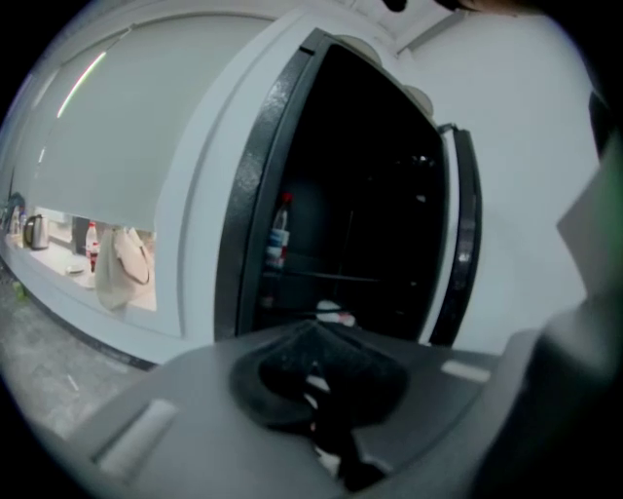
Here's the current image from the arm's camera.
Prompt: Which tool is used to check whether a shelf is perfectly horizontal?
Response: A spirit level

Prompt: how about the point at (274, 221), is it farther than 20 cm from the camera
Return a boolean.
Response: True

Prompt: what depth is the bottle seen at (278, 231) at
Give it in cm.
Response: 35.6 cm.

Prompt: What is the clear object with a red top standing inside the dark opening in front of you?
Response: It is a plastic bottle with a red cap.

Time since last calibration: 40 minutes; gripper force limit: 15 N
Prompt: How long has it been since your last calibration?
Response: It has been 40 minutes since my last calibration.

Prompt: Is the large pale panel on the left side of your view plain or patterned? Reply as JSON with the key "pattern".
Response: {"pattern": "plain"}

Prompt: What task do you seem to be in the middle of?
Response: Reaching into a dark cabinet or shelf

